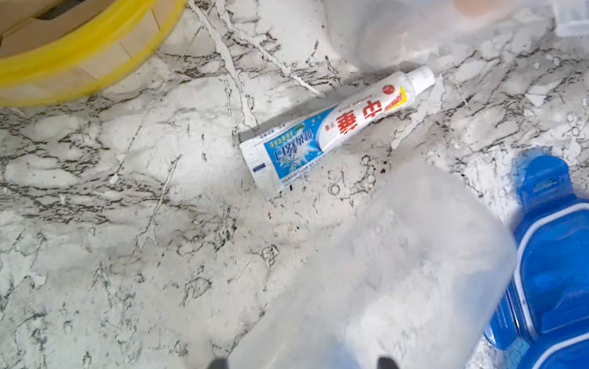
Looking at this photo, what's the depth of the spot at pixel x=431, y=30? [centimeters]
16.2 cm.

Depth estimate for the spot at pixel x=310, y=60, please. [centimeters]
23.4 cm.

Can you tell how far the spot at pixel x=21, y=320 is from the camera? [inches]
8.6 in.

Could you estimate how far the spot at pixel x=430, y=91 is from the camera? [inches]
9.8 in.

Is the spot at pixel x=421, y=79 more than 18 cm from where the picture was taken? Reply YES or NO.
YES.

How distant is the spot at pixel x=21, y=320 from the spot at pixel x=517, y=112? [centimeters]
27.0 cm.

